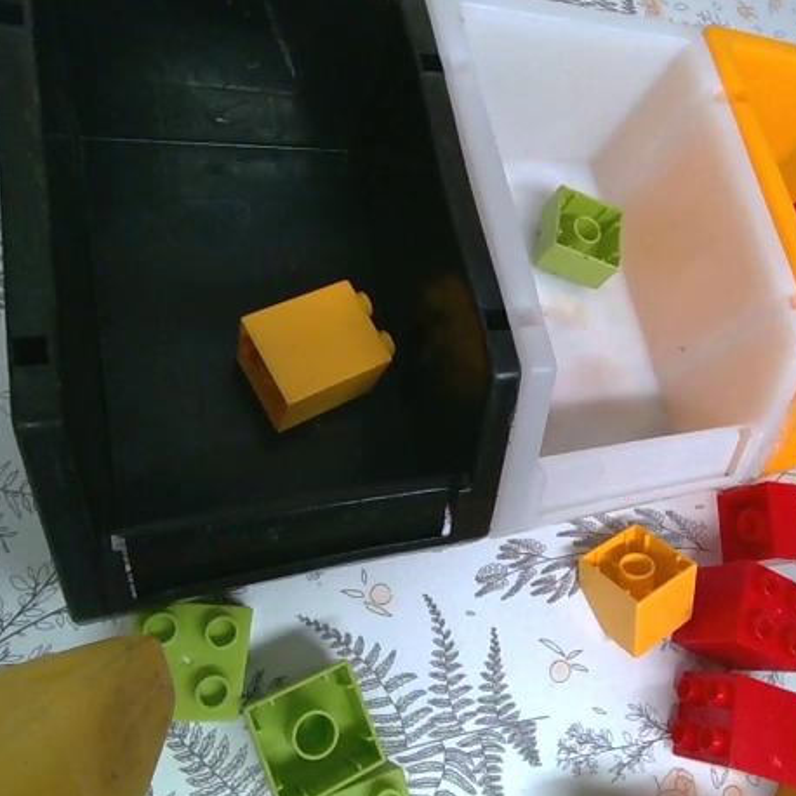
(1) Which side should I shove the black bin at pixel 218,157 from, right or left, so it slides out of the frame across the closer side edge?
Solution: right
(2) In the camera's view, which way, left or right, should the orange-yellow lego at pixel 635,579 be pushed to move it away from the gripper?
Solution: right
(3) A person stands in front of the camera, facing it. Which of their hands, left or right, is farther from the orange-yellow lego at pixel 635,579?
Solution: right
